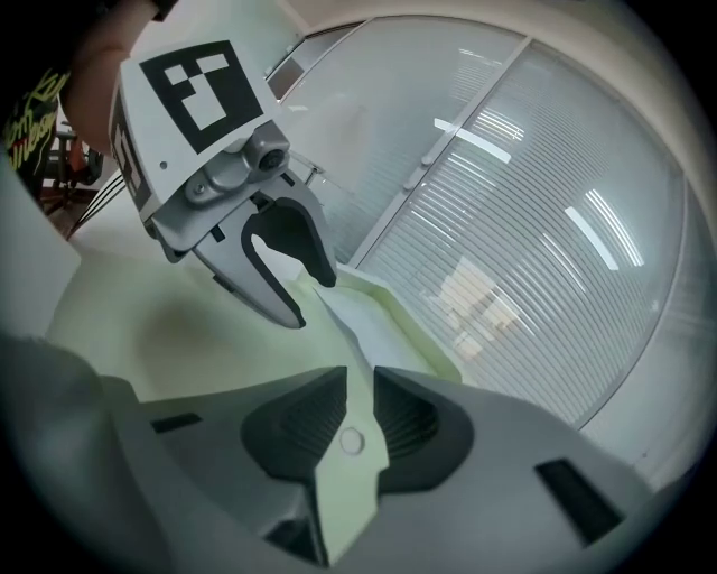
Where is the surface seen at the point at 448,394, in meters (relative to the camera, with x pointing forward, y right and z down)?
(0.063, 0.040, 0.048)

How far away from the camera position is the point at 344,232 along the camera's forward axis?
52.7 cm

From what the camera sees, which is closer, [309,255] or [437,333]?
[309,255]

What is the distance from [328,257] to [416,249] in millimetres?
358

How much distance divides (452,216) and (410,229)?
11.6 cm

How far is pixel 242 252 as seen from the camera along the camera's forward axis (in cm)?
8.4

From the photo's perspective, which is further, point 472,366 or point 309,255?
point 472,366

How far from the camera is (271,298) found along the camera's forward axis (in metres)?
0.098

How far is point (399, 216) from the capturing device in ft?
1.480

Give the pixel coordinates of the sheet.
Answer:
(348, 483)

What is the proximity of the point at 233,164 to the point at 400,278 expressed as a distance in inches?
17.49

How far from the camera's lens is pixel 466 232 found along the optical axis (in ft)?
1.251

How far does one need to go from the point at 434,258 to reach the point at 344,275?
255 millimetres

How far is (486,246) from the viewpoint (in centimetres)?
36.2

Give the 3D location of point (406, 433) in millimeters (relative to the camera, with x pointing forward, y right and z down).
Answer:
(70, 25, 77)

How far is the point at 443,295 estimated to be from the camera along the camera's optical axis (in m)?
0.420

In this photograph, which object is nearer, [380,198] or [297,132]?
[297,132]

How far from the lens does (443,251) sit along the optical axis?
41.2 centimetres
